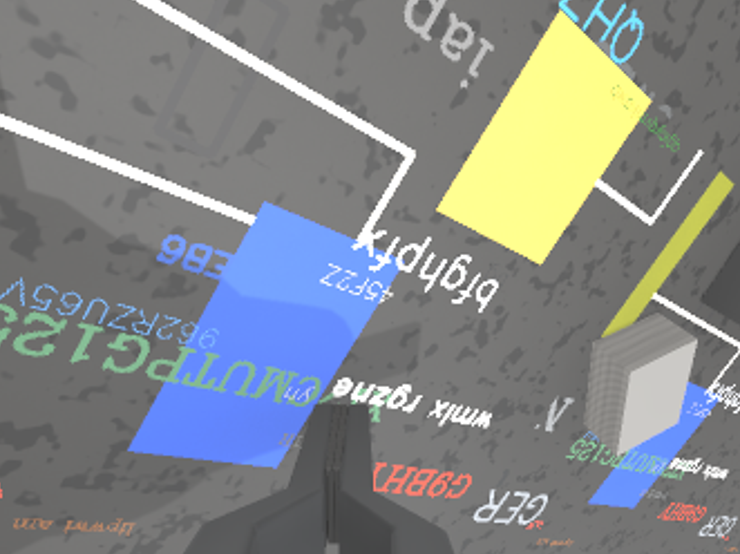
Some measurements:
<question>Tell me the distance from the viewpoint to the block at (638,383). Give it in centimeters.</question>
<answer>Its depth is about 17.2 cm.</answer>
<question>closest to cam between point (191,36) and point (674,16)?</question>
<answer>Going with point (191,36).</answer>
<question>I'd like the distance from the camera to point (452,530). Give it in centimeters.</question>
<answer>Maybe 19.9 cm.</answer>
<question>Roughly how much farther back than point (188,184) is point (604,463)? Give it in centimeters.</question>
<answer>Point (604,463) sits 11.8 cm further back.</answer>
